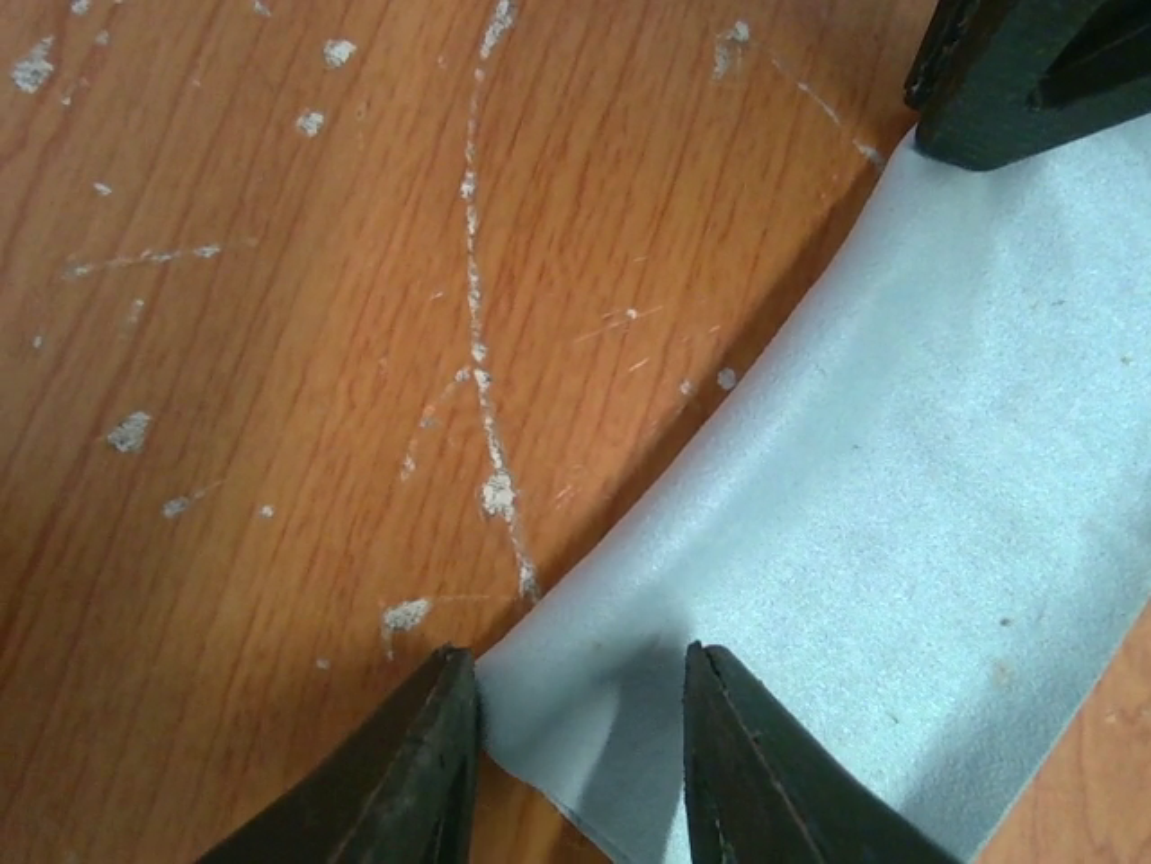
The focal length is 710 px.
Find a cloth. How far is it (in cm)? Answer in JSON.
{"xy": [905, 521], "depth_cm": 10.6}
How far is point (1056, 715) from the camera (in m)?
0.103
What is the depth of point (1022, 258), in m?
0.112
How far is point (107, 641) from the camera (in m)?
0.095
